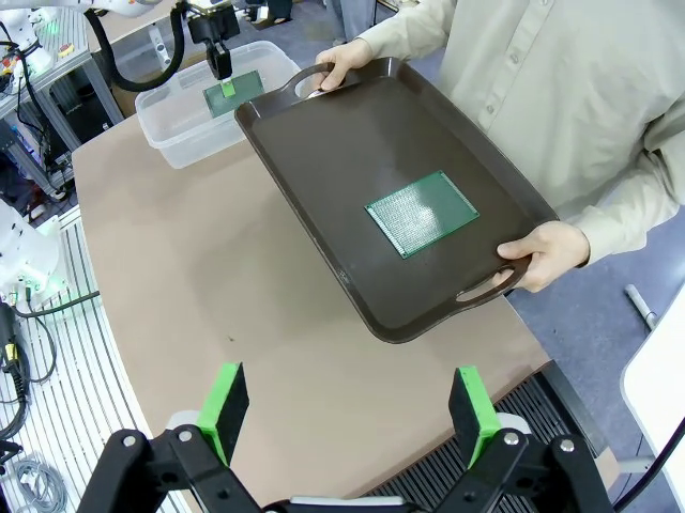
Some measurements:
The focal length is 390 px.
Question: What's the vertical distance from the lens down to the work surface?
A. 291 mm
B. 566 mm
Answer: B

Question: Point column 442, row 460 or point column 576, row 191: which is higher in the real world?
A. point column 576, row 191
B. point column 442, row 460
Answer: A

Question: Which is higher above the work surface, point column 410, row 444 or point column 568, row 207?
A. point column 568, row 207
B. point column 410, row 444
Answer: A

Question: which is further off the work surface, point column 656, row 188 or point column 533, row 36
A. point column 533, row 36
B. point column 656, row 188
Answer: A

